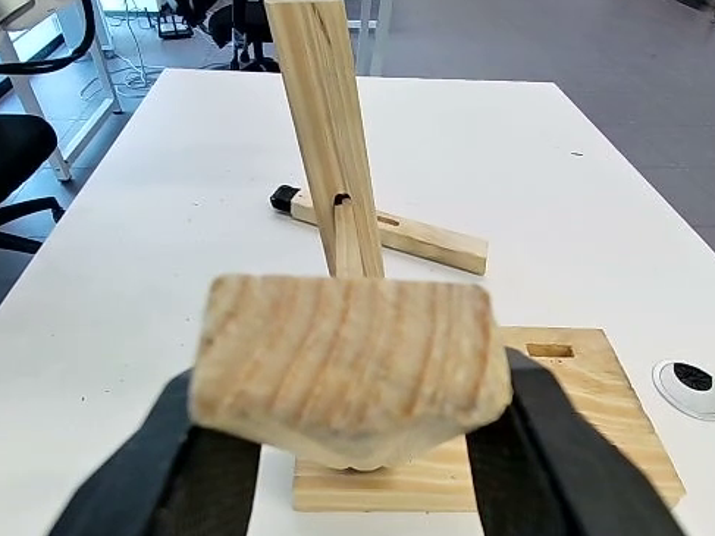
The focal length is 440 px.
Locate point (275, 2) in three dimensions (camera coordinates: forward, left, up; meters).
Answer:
(0.152, 0.026, 0.084)

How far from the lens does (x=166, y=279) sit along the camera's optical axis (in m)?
0.391

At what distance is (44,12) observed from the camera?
323mm

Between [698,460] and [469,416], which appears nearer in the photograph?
[469,416]

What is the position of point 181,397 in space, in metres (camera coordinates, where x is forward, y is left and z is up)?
(0.070, 0.028, -0.021)

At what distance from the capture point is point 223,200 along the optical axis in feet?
1.594

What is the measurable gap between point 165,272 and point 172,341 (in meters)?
0.083

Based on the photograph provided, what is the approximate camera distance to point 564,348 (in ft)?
0.899

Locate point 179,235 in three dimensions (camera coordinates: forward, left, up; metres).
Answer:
(0.440, 0.170, 0.030)

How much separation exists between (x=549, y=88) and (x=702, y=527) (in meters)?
0.678

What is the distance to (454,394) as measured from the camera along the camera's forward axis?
0.062 meters

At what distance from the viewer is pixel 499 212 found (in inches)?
18.86

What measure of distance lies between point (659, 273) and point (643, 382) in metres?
0.140

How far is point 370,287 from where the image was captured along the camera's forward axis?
0.071 metres

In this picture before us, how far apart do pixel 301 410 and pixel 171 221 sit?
438mm

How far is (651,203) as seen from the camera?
0.491m

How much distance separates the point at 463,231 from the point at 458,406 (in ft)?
1.325

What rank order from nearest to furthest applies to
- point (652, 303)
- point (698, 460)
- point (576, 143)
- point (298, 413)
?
point (298, 413), point (698, 460), point (652, 303), point (576, 143)

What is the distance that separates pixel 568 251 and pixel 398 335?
1.350 feet

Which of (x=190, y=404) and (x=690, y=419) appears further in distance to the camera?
(x=690, y=419)

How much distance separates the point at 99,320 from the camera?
355 millimetres

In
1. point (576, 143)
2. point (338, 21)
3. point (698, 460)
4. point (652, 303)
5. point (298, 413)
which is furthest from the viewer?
point (576, 143)

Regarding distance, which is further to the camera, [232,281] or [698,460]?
[698,460]
